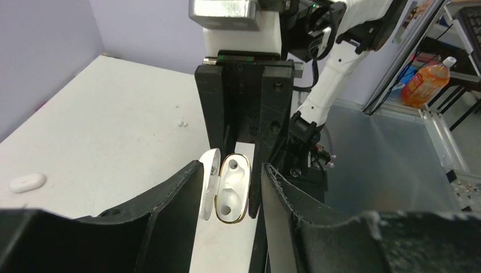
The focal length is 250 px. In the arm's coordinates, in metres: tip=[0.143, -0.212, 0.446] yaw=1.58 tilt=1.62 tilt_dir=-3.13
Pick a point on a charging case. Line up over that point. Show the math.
Charging case: pixel (226, 185)
Spot straight below the gripper: (224, 202)
Offset right in the picture ≈ 0.000 m
Offset up in the picture ≈ 0.012 m
Picture right, in the arm's axes = (cos(yaw), sin(yaw)) = (cos(1.58), sin(1.58)) = (-0.009, 1.000)
Picture up, in the arm's axes = (-sin(yaw), cos(yaw)) = (-1.000, -0.009)
Move = offset right * picture right + offset up * picture up = 0.000 * (-0.009, 1.000) + 0.012 * (-1.000, -0.009) = (-0.012, 0.000) m
Target = tip + move = (0.143, -0.212) + (-0.012, 0.000) = (0.131, -0.212) m
Length of the move = sqrt((-0.012)^2 + 0.000^2) = 0.012 m
Already lined up (within 0.02 m)? 0.012 < 0.02, so yes
